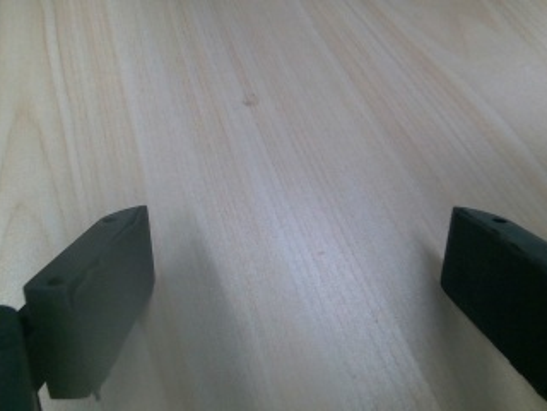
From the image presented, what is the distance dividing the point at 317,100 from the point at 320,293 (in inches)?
2.80

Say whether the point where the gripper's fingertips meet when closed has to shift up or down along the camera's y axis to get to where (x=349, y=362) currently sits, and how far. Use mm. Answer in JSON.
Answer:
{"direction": "down", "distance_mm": 31}

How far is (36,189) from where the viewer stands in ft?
0.377

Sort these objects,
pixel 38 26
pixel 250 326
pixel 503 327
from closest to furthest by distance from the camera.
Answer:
pixel 503 327 → pixel 250 326 → pixel 38 26

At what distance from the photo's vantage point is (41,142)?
0.124 m

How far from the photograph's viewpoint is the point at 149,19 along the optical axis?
0.513 ft

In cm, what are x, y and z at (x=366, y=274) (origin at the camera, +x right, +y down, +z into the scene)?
(2.6, 1.9, 10.4)

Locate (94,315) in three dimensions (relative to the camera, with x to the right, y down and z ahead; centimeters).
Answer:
(-2.9, 1.8, 5.9)

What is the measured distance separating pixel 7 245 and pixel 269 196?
0.256ft

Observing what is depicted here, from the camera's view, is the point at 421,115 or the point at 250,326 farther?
the point at 421,115

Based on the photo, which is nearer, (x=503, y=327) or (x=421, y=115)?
(x=503, y=327)

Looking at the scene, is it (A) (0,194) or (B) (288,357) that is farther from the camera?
(A) (0,194)

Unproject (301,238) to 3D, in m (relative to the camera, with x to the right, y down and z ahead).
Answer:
(0.008, 0.010, 0.109)

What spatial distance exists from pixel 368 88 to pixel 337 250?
0.067 meters

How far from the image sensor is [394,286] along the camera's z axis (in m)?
0.102

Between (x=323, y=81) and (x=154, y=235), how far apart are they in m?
0.084

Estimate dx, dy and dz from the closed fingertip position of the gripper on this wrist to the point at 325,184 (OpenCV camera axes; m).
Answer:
(0.010, -0.015, 0.005)

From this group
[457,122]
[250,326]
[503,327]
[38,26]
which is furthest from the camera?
[38,26]

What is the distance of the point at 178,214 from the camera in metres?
0.111

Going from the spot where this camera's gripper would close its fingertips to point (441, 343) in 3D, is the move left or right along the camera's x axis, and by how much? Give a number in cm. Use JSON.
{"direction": "right", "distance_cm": 3.7}

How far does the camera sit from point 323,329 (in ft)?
0.316

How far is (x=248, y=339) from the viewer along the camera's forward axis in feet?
0.310

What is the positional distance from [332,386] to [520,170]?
9.2 centimetres

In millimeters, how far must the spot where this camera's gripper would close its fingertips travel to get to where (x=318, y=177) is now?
20

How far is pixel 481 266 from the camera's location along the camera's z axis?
3.12 inches

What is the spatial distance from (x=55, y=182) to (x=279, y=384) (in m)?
0.091

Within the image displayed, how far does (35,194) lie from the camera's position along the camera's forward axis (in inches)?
4.48
